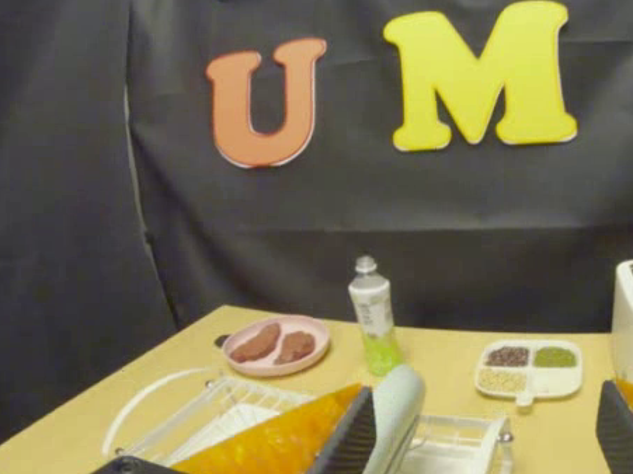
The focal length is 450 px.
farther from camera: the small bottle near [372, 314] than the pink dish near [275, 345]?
No
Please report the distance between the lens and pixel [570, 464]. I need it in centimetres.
About 36.7 centimetres
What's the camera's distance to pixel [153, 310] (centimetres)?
About 117.8 centimetres
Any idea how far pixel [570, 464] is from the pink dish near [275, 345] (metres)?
About 0.547 metres
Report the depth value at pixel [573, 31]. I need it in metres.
About 0.630 metres
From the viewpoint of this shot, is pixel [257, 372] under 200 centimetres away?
Yes
